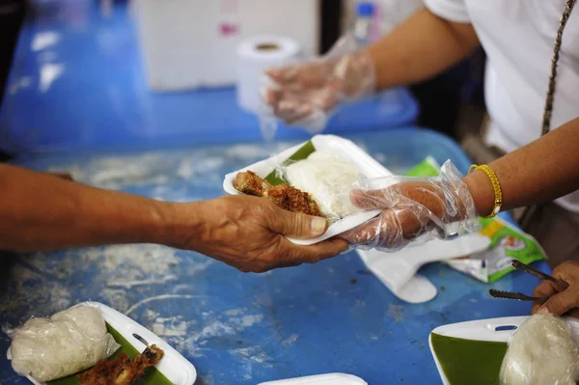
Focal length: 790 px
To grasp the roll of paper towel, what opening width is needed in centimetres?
My estimate is 11.6 centimetres.
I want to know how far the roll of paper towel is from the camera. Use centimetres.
About 113.9 centimetres.
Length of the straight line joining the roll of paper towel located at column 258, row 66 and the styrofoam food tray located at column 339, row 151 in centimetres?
Estimated: 33.1 centimetres.
